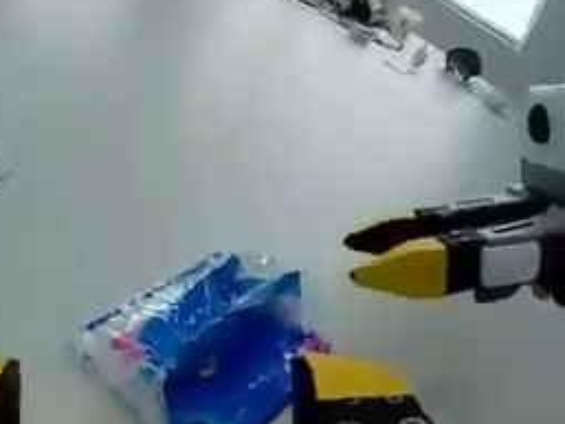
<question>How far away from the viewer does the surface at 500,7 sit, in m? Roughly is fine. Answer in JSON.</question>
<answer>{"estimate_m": 1.81}</answer>
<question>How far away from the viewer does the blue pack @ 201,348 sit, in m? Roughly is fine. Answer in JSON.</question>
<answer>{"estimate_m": 0.24}</answer>
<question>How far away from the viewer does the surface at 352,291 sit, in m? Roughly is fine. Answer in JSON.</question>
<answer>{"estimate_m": 0.37}</answer>
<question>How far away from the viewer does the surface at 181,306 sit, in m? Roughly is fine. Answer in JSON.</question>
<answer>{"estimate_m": 0.28}</answer>
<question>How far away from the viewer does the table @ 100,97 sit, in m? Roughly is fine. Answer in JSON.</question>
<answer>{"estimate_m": 0.42}</answer>
